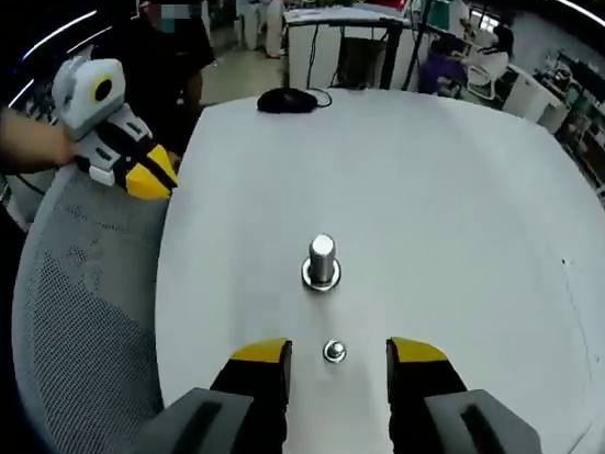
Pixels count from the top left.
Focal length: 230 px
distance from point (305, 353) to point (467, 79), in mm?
Approximately 2256 millimetres.
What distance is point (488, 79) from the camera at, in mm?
Approximately 1197 millimetres.
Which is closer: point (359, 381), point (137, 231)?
Point (359, 381).
